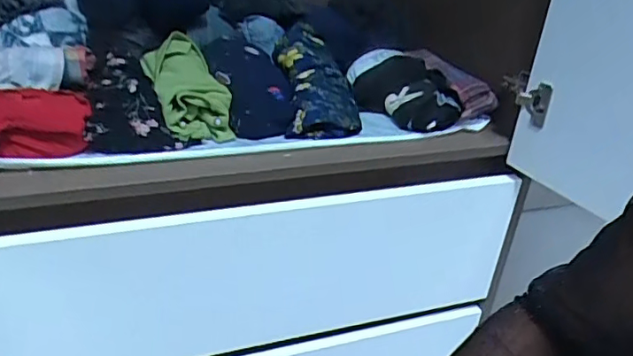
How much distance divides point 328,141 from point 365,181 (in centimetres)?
7.6

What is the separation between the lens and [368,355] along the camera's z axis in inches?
36.80

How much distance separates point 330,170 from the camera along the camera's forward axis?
0.723 metres

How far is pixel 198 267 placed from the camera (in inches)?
27.79

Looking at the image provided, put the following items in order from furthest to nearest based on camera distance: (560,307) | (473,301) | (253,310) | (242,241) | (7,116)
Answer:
(473,301) → (253,310) → (242,241) → (7,116) → (560,307)

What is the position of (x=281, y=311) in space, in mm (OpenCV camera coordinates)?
(-51, 193, 801)

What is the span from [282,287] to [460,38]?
51.6 cm

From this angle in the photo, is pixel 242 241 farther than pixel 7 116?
Yes

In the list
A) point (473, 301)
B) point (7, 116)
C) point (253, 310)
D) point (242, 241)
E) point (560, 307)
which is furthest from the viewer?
point (473, 301)

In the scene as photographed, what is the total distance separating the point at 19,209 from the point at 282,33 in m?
0.442

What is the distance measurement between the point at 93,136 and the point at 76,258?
0.147m

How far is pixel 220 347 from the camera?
0.794 m

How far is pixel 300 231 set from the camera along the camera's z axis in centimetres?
73.2

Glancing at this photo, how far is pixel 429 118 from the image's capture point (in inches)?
31.42

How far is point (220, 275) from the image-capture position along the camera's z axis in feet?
2.379

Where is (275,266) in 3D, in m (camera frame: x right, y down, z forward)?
(-0.055, 0.119, 0.750)

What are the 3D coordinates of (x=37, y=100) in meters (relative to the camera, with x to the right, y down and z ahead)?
(-0.333, -0.093, 0.660)

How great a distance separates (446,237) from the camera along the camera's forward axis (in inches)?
33.32

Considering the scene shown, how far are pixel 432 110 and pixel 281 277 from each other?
1.054 ft

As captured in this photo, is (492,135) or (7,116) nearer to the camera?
(7,116)

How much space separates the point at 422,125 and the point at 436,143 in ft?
0.112

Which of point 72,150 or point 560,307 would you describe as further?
point 72,150

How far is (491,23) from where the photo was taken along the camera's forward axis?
95.4 cm
